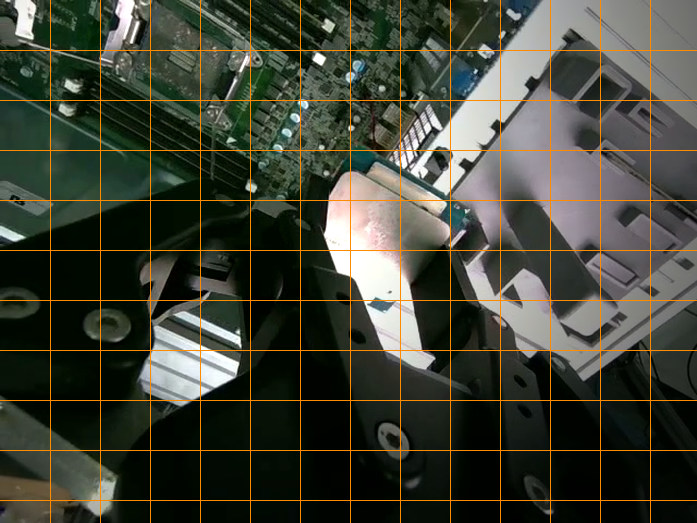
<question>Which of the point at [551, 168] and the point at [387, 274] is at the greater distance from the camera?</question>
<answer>The point at [551, 168]</answer>
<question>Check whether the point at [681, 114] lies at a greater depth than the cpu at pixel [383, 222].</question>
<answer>Yes</answer>
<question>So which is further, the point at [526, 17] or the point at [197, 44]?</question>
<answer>The point at [197, 44]</answer>
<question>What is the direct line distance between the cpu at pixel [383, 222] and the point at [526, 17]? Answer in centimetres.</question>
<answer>~10.2cm</answer>
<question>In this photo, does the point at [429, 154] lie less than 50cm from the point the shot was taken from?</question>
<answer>Yes</answer>
